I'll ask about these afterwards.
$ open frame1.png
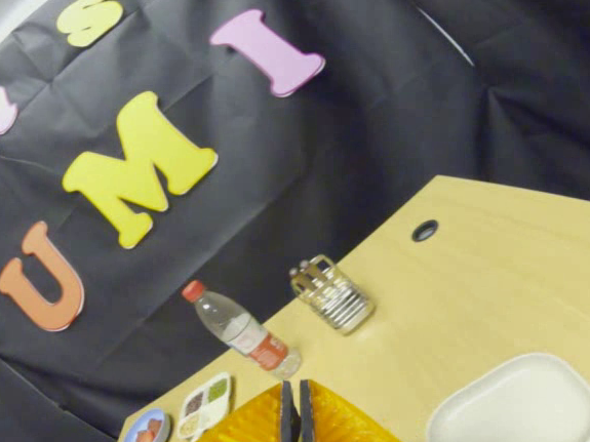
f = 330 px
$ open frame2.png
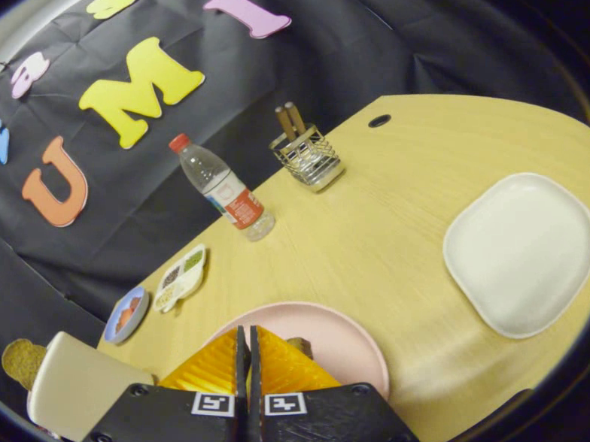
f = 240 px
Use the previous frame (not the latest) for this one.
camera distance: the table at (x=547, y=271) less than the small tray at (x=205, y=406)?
yes
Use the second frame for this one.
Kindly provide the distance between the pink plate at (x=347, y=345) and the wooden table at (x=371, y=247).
Somewhere around 0.126 meters.
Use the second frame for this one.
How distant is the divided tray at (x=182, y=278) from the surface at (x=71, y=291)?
The distance is about 0.705 meters.
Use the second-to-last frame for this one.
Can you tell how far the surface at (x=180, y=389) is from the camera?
0.707 meters, roughly.
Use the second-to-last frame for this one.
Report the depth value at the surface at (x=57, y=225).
0.733 meters from the camera.
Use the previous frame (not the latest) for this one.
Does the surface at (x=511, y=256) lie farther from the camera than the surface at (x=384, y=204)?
no
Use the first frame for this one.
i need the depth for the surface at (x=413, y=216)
Close to 0.644 meters.
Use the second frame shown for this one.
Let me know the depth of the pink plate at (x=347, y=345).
Its depth is about 0.163 meters.
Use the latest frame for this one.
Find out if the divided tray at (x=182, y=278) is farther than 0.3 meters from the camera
yes
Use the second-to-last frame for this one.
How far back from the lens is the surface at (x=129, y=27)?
Somewhere near 0.667 meters.
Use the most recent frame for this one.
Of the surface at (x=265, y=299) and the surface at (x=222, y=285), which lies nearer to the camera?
It's the surface at (x=265, y=299).
